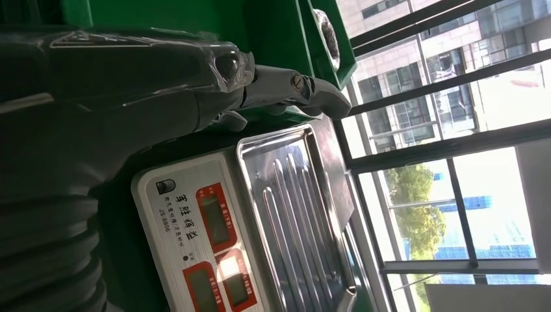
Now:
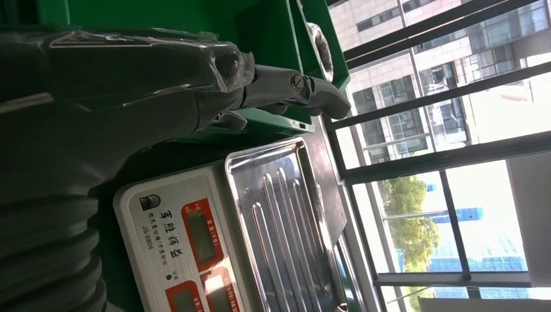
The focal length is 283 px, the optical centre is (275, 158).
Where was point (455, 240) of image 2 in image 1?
[462, 228]
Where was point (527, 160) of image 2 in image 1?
[537, 147]
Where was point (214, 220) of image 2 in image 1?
[227, 203]
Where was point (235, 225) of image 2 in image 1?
[248, 210]
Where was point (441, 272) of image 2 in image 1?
[448, 260]
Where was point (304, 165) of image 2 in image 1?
[312, 152]
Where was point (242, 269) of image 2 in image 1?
[255, 252]
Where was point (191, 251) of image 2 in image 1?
[206, 234]
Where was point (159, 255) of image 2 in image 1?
[176, 237]
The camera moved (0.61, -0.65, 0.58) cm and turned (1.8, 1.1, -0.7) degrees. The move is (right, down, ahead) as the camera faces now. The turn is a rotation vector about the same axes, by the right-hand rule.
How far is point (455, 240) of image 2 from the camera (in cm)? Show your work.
Match in image 1: (462, 228)
Lens distortion: small
Without the rotation = (462, 228) rotated by (-1.8, -1.1, 0.7) degrees = (455, 239)
Disparity in y = 239 − 240 = -1 px, too small to triangulate
Depth ≈ 269.8 cm
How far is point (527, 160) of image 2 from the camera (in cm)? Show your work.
Match in image 1: (537, 147)
Lens distortion: small
Without the rotation = (537, 147) rotated by (-1.8, -1.1, 0.7) degrees = (527, 159)
Disparity in y = 159 − 160 = -1 px, too small to triangulate
Depth ≈ 226.5 cm
